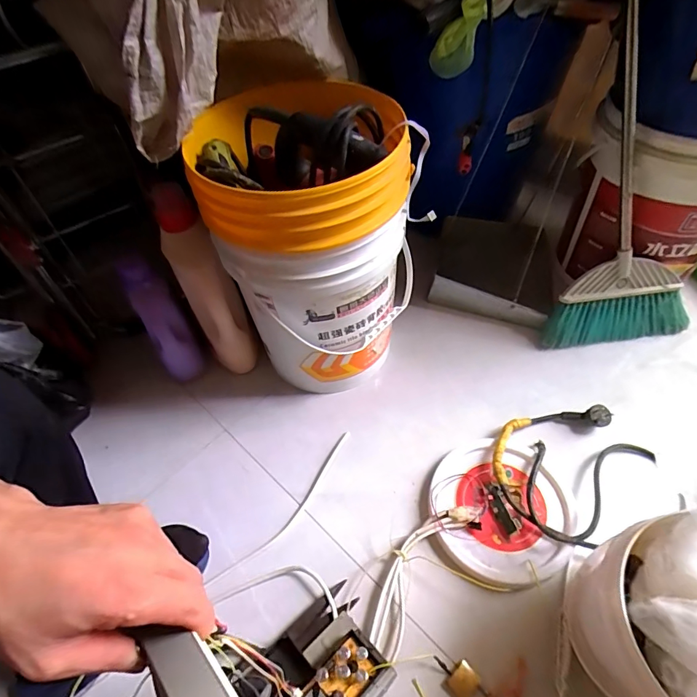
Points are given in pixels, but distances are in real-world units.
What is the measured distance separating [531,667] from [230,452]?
0.56 meters

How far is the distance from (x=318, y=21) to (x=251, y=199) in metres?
0.29

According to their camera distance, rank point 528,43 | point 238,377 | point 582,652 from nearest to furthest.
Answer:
point 582,652, point 528,43, point 238,377

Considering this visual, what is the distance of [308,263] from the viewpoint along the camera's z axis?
55.6cm

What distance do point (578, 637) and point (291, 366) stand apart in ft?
1.86

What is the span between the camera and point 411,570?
2.121 ft

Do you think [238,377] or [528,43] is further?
[238,377]

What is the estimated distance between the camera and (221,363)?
888mm

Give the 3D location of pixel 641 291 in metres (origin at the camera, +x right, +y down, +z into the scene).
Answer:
(0.576, -0.112, 0.844)

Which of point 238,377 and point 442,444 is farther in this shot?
point 238,377

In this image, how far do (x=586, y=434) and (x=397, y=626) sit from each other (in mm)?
456

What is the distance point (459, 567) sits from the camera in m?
0.64

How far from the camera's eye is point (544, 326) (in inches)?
34.65

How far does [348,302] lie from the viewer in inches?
25.50

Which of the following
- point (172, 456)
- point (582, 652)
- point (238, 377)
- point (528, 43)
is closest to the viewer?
point (582, 652)

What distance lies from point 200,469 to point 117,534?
55.0 centimetres

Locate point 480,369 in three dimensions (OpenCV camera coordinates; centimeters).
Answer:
(26.5, 4.1, 86.6)

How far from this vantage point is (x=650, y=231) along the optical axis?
0.78 m

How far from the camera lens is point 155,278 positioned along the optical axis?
730mm

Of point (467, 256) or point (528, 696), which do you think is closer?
point (528, 696)

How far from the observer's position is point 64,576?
0.746ft

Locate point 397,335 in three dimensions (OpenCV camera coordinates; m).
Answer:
(0.102, -0.026, 0.885)

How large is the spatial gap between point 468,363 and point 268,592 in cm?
54.5
